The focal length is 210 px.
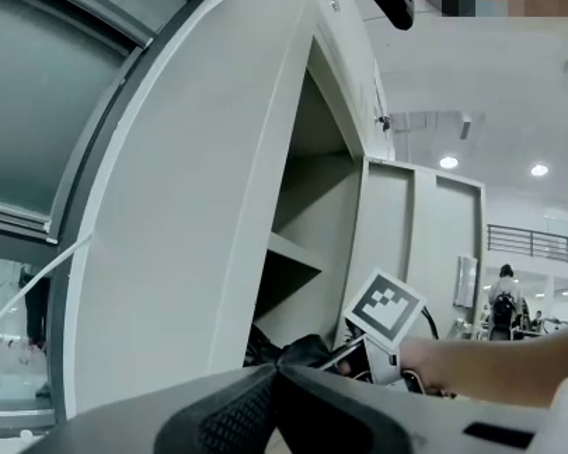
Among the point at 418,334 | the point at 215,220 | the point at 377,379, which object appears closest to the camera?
the point at 215,220

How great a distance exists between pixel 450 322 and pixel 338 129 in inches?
15.61

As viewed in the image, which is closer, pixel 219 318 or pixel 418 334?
pixel 219 318

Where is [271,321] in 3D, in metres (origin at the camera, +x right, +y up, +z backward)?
(-0.025, -0.193, -0.402)

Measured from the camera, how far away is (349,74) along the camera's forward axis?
1.021 ft

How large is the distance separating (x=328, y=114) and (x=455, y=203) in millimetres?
288

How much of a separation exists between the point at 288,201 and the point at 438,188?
0.307 meters

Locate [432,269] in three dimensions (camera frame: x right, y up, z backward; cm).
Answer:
(26.3, -6.8, -32.8)

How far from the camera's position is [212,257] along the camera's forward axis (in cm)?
11.6

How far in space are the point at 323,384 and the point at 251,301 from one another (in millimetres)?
66

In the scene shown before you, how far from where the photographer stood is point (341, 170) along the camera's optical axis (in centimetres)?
42.8

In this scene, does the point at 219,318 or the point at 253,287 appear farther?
the point at 253,287

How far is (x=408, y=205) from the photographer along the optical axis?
0.364 meters

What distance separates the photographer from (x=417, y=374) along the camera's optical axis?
0.171 metres

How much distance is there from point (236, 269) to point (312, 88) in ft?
0.919

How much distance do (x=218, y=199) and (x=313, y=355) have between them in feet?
0.736

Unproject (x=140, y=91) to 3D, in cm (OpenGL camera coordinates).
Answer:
(-47.0, 47.7, -58.6)

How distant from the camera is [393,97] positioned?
156.1 centimetres

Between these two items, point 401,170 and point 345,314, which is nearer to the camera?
point 345,314

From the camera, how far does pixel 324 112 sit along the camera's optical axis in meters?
0.325

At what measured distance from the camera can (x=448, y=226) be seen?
1.131 feet

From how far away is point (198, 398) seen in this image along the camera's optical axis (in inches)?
2.25

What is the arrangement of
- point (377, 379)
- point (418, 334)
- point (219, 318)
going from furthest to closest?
point (418, 334) → point (377, 379) → point (219, 318)
